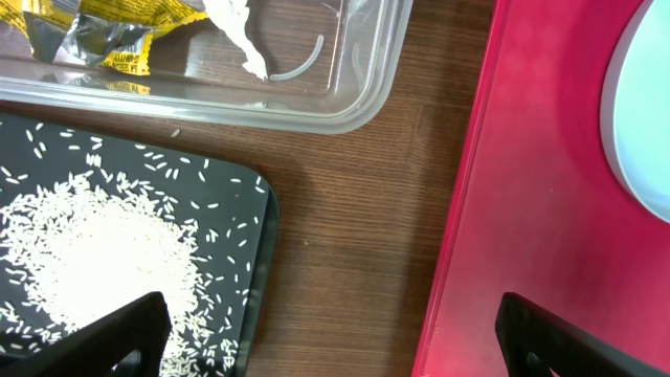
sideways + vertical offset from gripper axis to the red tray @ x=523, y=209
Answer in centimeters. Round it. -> right: 13 centimeters, then down: 4 centimeters
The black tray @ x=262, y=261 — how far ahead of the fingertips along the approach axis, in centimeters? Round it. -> 11 centimeters
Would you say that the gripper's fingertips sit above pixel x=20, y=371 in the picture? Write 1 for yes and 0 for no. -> 1
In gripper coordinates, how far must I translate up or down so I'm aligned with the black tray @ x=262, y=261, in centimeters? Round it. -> down: 7 centimeters
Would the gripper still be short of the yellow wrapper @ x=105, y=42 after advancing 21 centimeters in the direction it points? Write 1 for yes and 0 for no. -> 0
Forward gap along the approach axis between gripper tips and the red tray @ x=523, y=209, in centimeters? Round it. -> 13 centimeters
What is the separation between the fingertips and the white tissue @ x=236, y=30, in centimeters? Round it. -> 16 centimeters
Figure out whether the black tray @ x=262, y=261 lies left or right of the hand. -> left
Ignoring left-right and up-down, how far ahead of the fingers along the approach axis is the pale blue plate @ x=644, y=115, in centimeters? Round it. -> 15 centimeters
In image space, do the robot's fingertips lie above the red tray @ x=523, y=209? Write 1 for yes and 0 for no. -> 0
